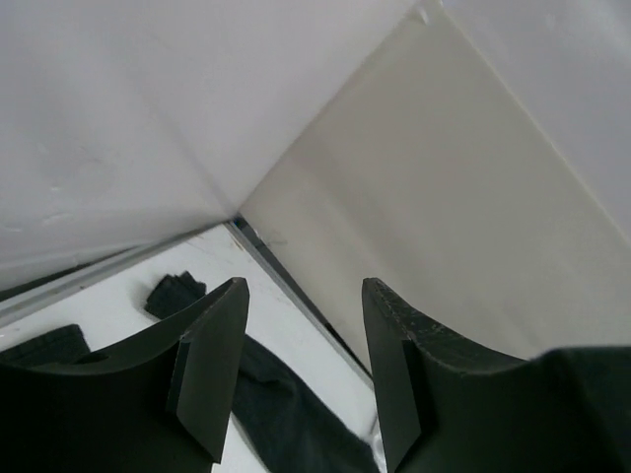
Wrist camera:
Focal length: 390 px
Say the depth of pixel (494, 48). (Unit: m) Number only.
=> 0.628
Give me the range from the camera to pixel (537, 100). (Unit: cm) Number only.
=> 62.9
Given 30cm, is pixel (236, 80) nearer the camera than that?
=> no
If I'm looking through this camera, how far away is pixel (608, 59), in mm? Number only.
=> 587
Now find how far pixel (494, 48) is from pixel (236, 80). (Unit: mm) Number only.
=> 441
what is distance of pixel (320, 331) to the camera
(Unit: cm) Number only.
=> 84.4
